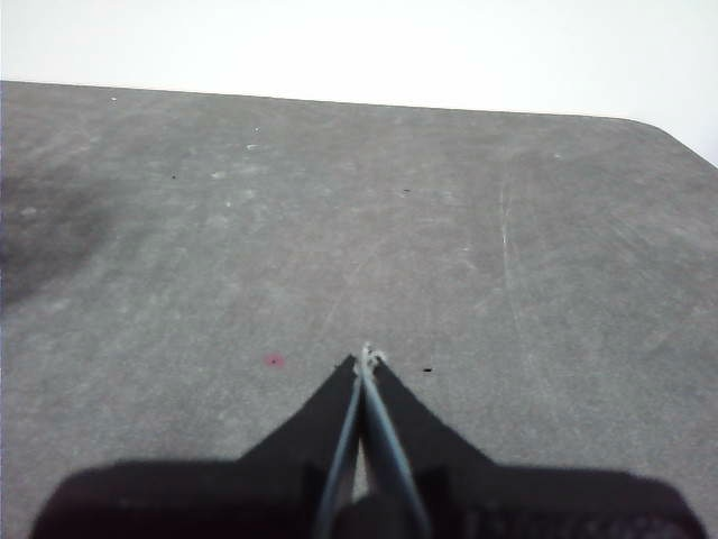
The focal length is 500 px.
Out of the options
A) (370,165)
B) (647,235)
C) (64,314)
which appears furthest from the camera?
(370,165)

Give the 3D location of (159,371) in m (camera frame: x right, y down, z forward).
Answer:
(-0.116, 0.058, 0.283)

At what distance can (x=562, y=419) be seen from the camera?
274 millimetres

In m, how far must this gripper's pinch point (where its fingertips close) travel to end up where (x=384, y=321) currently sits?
0.199

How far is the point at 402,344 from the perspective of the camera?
315 mm

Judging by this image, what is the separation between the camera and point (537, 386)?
11.54 inches

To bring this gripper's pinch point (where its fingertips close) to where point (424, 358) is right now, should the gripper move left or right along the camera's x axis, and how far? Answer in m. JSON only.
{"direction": "right", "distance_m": 0.034}

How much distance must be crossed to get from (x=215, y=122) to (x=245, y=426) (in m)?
0.471

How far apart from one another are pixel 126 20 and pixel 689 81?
77.3cm

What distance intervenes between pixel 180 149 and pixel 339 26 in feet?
0.940

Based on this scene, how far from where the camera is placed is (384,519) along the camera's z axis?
0.079 meters

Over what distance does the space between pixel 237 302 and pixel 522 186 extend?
330mm

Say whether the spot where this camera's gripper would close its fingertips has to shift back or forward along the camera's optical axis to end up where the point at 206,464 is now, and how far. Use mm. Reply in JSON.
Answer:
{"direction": "back", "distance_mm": 76}

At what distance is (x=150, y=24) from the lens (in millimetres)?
679

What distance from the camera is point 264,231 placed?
41.7 cm

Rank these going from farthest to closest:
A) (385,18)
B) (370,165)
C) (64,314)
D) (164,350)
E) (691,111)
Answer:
(691,111)
(385,18)
(370,165)
(64,314)
(164,350)

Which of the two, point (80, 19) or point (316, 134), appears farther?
point (80, 19)

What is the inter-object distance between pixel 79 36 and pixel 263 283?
0.563m

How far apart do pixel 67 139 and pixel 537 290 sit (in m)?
0.508

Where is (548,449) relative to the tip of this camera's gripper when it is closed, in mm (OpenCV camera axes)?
(91, 66, 124)

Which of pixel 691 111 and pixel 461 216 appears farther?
pixel 691 111

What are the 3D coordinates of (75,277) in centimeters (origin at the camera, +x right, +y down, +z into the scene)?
(-20.0, 0.7, 34.8)

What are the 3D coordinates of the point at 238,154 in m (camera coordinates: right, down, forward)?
(-0.141, -0.123, 0.549)

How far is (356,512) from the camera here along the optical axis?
0.081 m

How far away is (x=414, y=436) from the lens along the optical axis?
8.8 centimetres

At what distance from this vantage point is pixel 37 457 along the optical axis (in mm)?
234

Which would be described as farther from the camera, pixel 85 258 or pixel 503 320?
pixel 85 258
